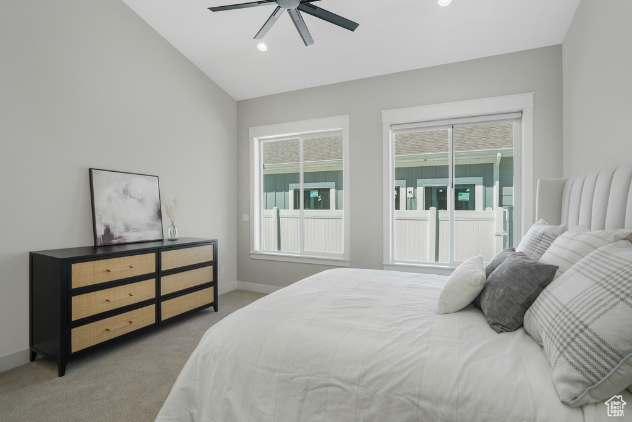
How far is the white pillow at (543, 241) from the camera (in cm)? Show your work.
Endpoints: (565, 223), (532, 259)
True size ≈ 28.3 cm
Size in the image = √((565 - 532)² + (259 - 223)²) = 49 px
Focal length ≈ 300 px
Distance from the camera = focal length × true size / size in the image = 300 × 28.3 / 49 = 173.3 cm
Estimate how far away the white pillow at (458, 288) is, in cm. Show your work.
Endpoints: (482, 257), (436, 312)
True size ≈ 34.5 cm
Size in the image = √((482 - 436)² + (312 - 257)²) = 72 px
Distance from the camera = focal length × true size / size in the image = 300 × 34.5 / 72 = 143.8 cm
